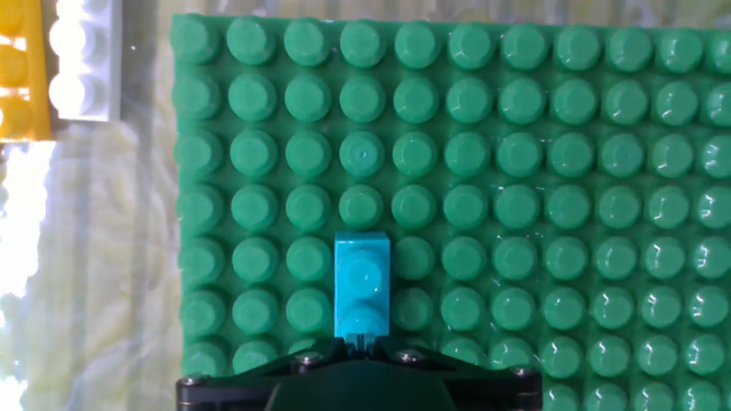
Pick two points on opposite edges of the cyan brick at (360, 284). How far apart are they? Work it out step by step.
True size: about 3.0 cm
Opposite edges: (335, 284), (390, 284)
Size in pixels = 390 - 335 = 55 px
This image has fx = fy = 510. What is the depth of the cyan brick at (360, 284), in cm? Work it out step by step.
Distance from the camera = focal length * true size / size in pixels = 510 * 3.0 / 55 = 27.8 cm
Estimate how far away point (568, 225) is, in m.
0.316
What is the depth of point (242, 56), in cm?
29.3
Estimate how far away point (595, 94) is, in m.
0.309
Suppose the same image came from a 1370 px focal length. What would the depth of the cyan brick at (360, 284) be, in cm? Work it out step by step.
Distance from the camera = focal length * true size / size in pixels = 1370 * 3.0 / 55 = 74.7 cm
